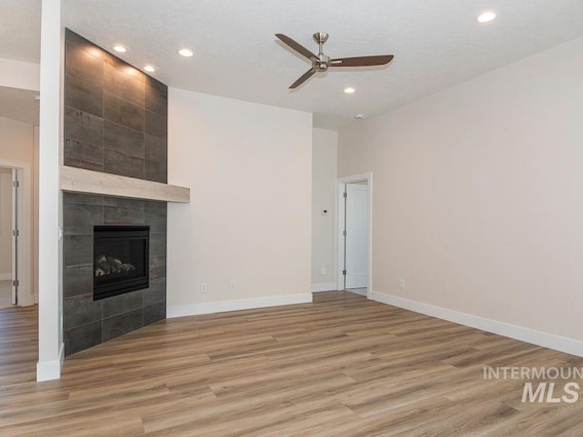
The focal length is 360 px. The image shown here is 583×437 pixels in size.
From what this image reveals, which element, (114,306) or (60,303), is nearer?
(60,303)

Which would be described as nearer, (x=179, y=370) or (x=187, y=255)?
(x=179, y=370)

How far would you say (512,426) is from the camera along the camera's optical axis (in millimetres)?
2189

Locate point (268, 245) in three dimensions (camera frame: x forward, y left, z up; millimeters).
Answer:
(5518, 357, -422)

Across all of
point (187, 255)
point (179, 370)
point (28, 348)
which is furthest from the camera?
point (187, 255)

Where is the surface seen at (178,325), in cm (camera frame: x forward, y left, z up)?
(442, 140, -133)

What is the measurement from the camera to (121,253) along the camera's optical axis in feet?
13.7

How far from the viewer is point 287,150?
18.7ft

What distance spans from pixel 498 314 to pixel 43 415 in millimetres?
4364

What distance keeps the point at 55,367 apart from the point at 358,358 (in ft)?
8.41

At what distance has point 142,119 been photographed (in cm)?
433

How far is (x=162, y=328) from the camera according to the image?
429cm

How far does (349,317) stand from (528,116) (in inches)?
126

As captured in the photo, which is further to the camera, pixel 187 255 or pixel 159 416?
pixel 187 255

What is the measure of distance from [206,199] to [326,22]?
9.31 ft

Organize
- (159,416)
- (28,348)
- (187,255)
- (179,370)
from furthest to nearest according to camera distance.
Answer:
(187,255) → (28,348) → (179,370) → (159,416)

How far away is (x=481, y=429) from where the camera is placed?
216 centimetres

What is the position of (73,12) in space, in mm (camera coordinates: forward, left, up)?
(3120, 1898, 1791)

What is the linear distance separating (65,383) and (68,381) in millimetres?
37

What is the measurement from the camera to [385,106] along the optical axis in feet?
17.9

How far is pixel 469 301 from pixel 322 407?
2829 millimetres

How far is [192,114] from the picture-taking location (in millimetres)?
4986

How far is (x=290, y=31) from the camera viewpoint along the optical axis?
334cm
